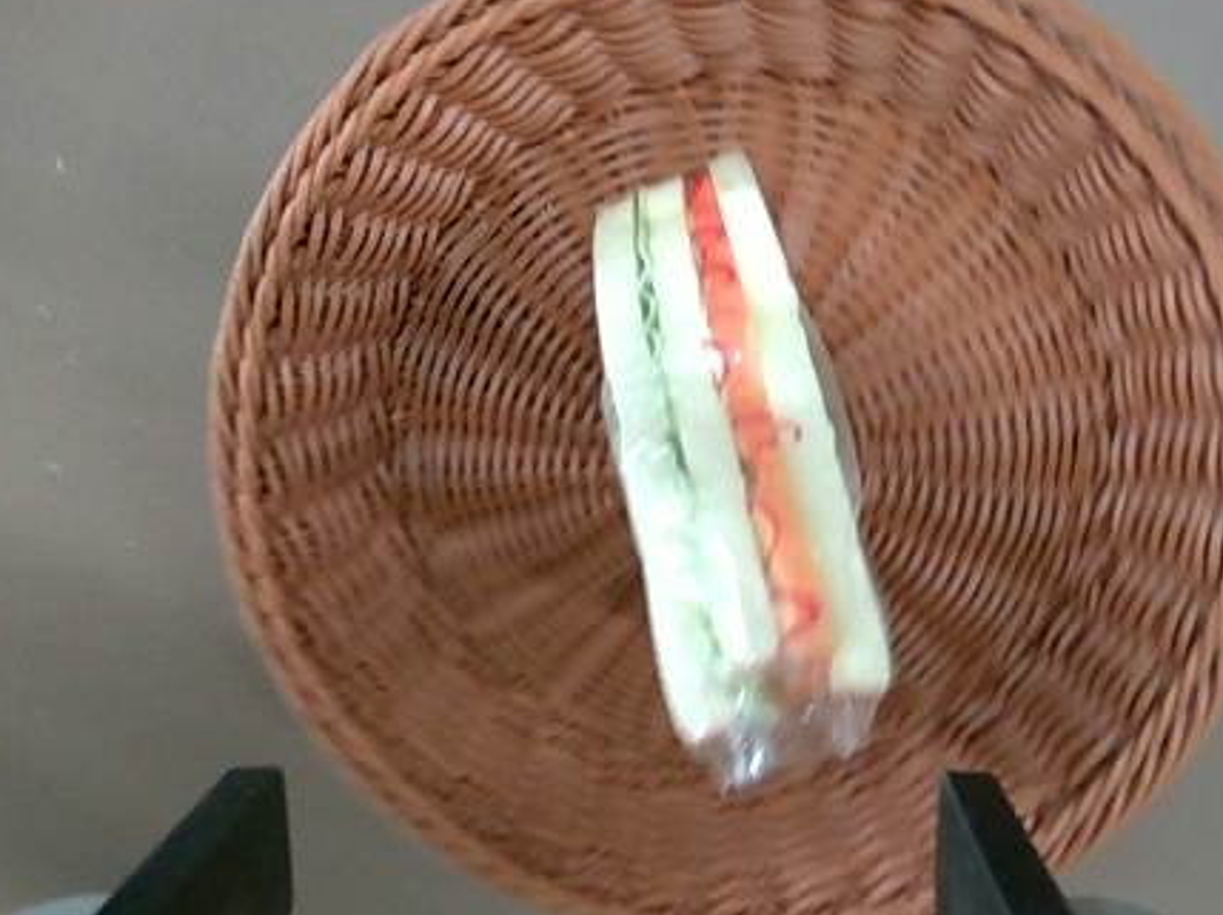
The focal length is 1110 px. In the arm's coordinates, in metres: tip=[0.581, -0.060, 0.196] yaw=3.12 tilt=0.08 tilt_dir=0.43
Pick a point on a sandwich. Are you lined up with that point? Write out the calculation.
Sandwich: at (731, 477)
Going straight down, the gripper lands at: (670, 610)
Offset right in the image ≈ 0.012 m
Offset up in the image ≈ 0.025 m
Image right, in the arm's axes = (cos(yaw), sin(yaw)) = (cos(3.12), sin(3.12)) = (-1.000, 0.022)
Image up, in the arm's axes = (-sin(yaw), cos(yaw)) = (-0.022, -1.000)
Move = offset right · image right + offset up · image up = 0.012 · (-1.000, 0.022) + 0.025 · (-0.022, -1.000) = (-0.013, -0.025) m
New position = tip + move = (0.581, -0.060) + (-0.013, -0.025) = (0.568, -0.085) m
Length of the move = √((-0.013)² + (-0.025)²) = 0.028 m
Lined up (within 0.02 m)? 0.028 ≥ 0.02, so no
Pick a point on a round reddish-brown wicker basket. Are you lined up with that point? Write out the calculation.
Round reddish-brown wicker basket: at (386, 594)
Going straight down, the gripper lands at: (670, 610)
Offset right in the image ≈ -0.098 m
Offset up in the image ≈ -0.033 m
Image right, in the arm's axes = (cos(yaw), sin(yaw)) = (cos(3.12), sin(3.12)) = (-1.000, 0.022)
Image up, in the arm's axes = (-sin(yaw), cos(yaw)) = (-0.022, -1.000)
Move = offset right · image right + offset up · image up = -0.098 · (-1.000, 0.022) + (-0.033) · (-0.022, -1.000) = (0.099, 0.031) m
New position = tip + move = (0.581, -0.060) + (0.099, 0.031) = (0.680, -0.029) m
Length of the move = √(0.099² + 0.031²) = 0.104 m
Lined up (within 0.02 m)? 0.104 ≥ 0.02, so no
